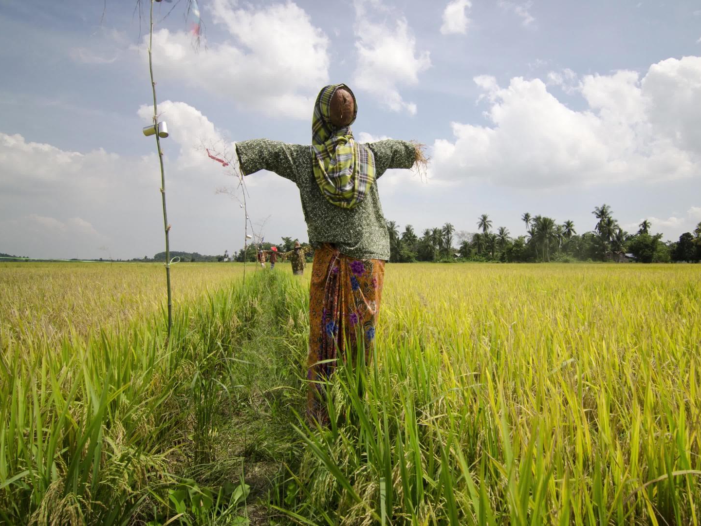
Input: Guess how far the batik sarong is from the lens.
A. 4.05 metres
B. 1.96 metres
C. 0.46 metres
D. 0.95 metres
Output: B.
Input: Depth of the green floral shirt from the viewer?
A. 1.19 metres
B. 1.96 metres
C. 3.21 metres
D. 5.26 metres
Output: B.
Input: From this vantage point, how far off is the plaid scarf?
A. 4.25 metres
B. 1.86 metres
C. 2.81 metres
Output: B.
